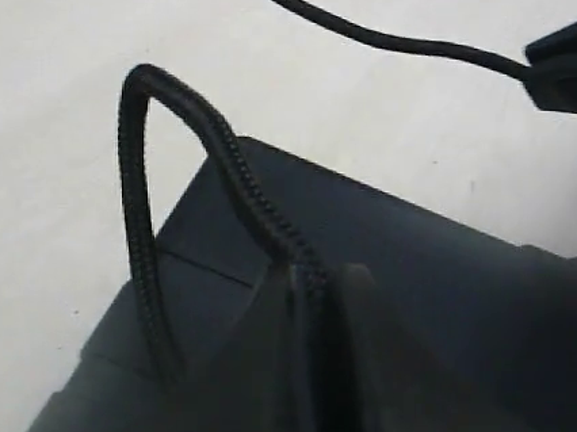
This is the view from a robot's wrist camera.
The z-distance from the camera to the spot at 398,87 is 38.2 centimeters.
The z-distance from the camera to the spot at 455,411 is 7.2 centimeters.
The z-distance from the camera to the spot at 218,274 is 20.7 centimeters.
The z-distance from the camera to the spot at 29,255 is 28.6 centimeters.
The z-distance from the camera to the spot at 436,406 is 7.3 centimeters.
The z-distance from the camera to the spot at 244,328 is 9.2 centimeters.
